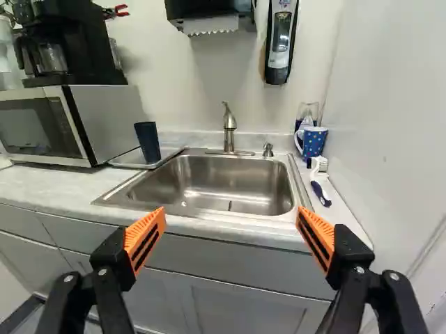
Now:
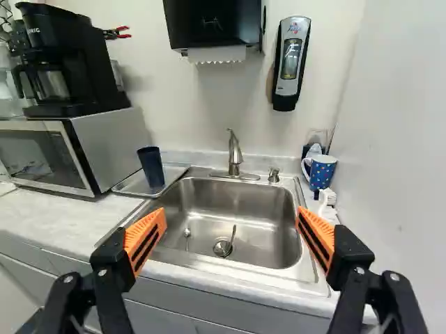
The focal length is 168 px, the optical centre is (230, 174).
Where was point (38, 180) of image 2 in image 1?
[35, 153]
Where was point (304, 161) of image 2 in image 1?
[297, 134]
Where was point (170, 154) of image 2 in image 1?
[166, 136]
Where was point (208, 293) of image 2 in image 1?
[203, 240]
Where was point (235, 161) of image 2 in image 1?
[230, 128]
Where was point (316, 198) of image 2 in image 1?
[308, 167]
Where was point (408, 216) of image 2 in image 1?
[391, 144]
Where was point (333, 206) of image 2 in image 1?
[325, 171]
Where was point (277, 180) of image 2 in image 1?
[272, 155]
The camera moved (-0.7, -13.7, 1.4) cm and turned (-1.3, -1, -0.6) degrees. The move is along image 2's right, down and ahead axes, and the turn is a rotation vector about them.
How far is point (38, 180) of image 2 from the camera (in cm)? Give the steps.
Match in image 1: (35, 153)
Lens distortion: too large to triangulate
Estimated depth ≈ 67.5 cm
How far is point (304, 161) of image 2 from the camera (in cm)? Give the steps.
Match in image 1: (297, 134)
Lens distortion: small
Without the rotation = (297, 134) rotated by (1.3, 1, 0.6) degrees = (301, 130)
Disparity in y = 130 - 161 = -31 px
Pixels from centre = 130 - 174 = -44 px
Depth = (focal length · move down - pixels from centre · move ahead) / disparity = (168 · (-13.7) - (-44) · 1.4) / (-31) = (-2301.6 - (-61.6)) / (-31) = -2240 / (-31) = 72.3 cm
